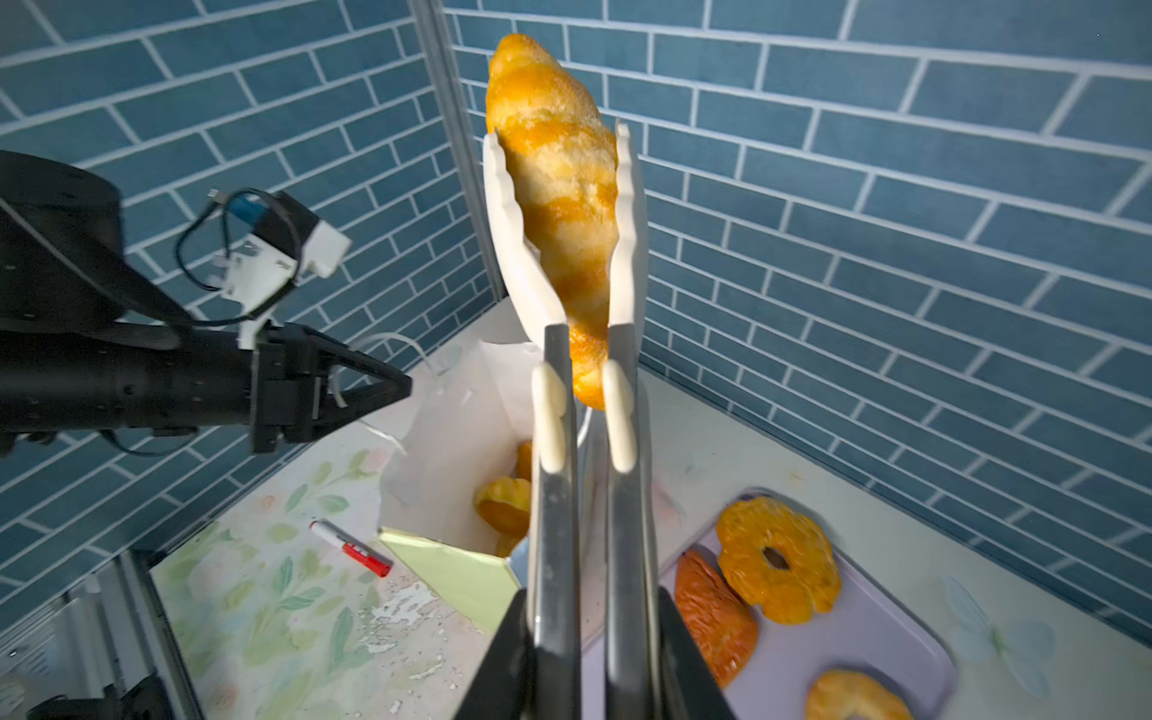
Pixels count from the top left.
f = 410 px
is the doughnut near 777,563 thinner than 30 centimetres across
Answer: Yes.
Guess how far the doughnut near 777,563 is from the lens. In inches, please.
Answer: 19.9
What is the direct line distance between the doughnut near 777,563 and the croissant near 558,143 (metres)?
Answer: 0.526
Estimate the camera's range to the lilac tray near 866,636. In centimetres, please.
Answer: 46.9
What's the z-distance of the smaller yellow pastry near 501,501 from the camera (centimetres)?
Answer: 47.7
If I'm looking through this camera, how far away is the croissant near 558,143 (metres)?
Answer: 0.153
